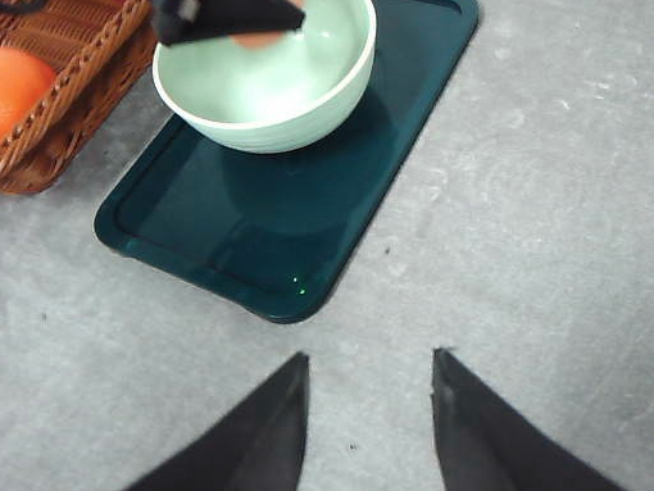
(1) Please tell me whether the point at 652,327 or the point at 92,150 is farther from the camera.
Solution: point at 92,150
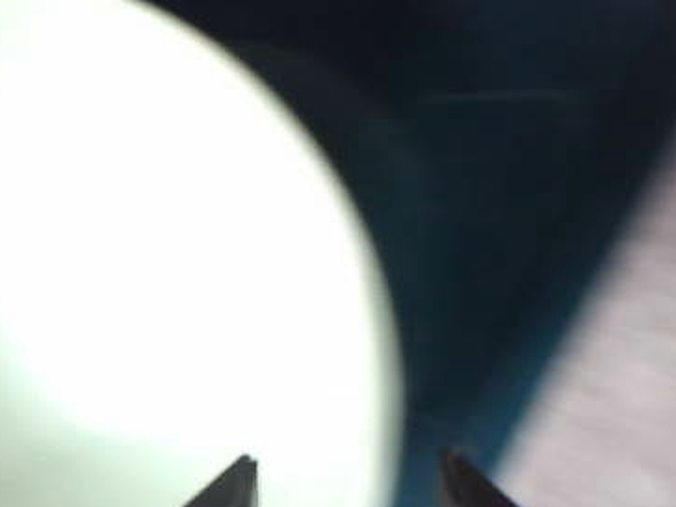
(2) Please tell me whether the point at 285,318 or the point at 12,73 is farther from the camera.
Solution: point at 285,318
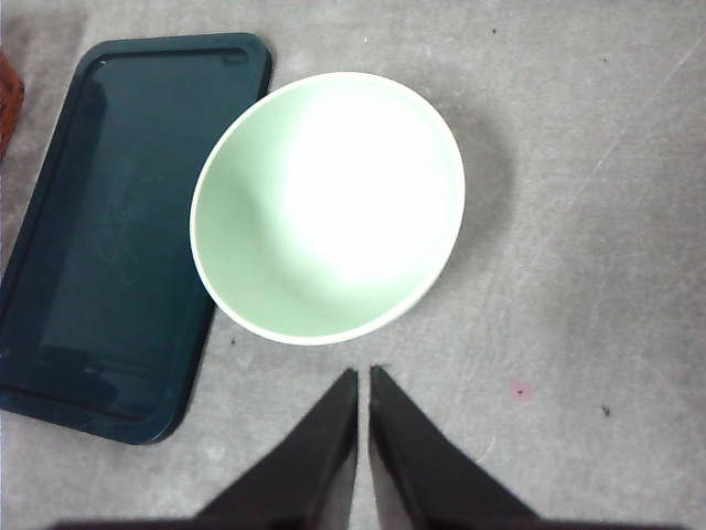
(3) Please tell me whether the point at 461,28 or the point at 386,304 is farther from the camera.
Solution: point at 461,28
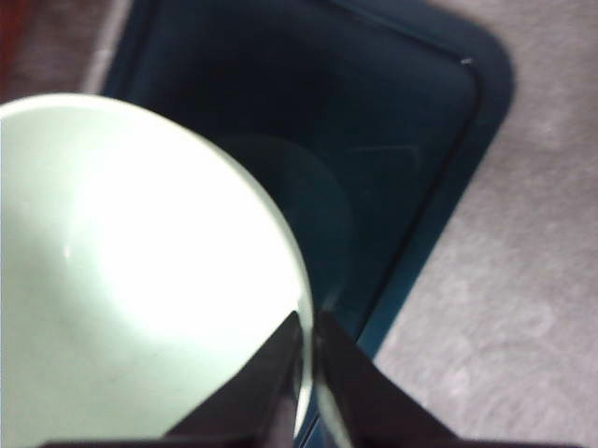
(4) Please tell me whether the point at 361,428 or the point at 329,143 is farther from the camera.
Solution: point at 329,143
